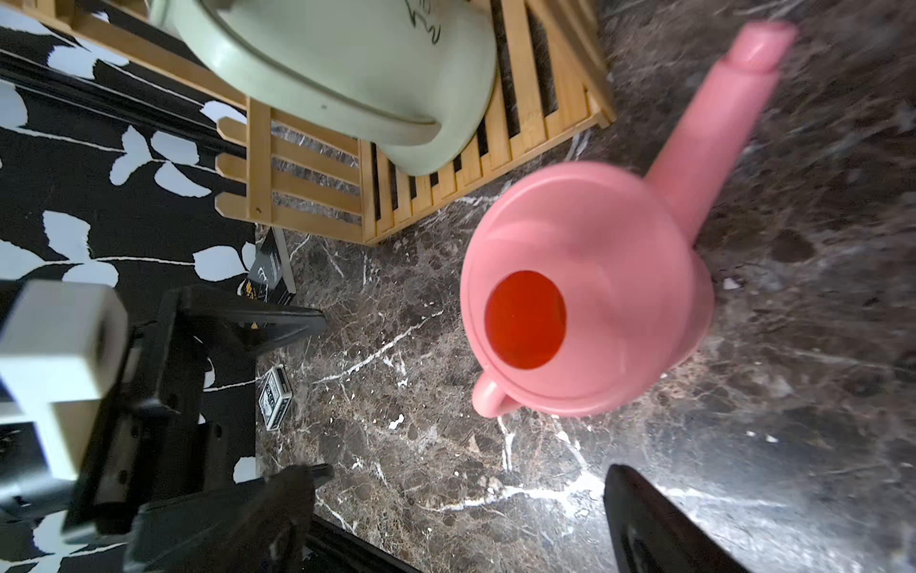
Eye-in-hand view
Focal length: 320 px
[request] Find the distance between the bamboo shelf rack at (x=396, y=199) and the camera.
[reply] approximately 37.1 centimeters
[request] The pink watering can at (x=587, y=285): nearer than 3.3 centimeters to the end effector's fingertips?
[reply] no
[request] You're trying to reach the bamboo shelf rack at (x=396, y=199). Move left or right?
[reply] left
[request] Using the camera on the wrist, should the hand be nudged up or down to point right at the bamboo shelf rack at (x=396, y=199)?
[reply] up
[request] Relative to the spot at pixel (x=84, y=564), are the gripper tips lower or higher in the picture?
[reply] higher
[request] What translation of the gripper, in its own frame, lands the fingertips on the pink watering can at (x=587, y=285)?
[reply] 4.9 centimeters right, 3.7 centimeters up, 4.7 centimeters forward
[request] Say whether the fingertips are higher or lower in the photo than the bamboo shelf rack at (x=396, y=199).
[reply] lower
